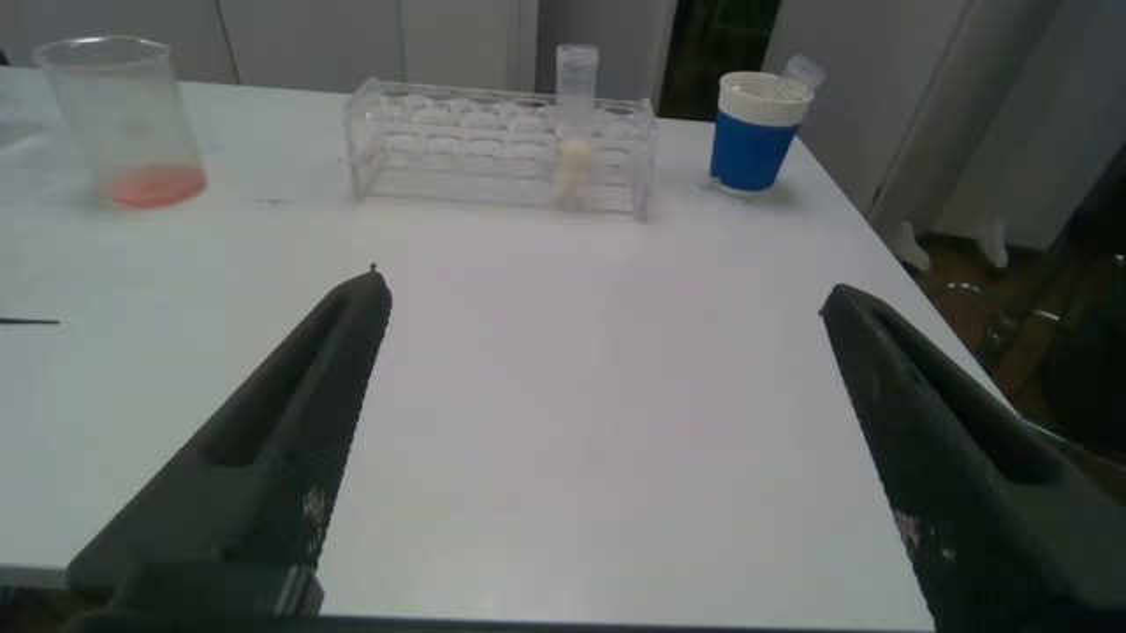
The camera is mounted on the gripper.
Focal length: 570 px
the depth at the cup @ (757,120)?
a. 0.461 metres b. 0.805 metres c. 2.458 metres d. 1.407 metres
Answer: a
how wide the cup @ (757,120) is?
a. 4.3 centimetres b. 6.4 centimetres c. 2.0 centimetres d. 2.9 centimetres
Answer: b
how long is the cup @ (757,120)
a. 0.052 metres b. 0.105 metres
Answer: b
